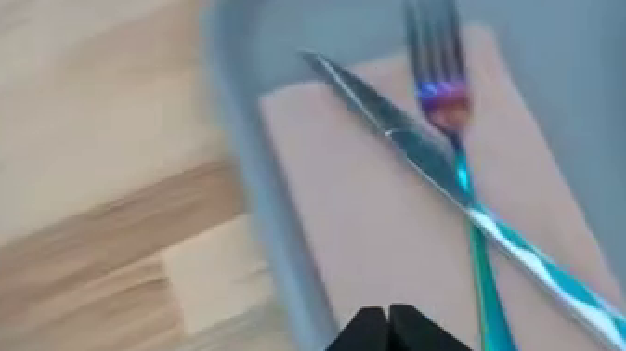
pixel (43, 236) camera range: 11.6 inches
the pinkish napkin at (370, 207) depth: 10.9 inches
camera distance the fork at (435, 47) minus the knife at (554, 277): 2.2 inches
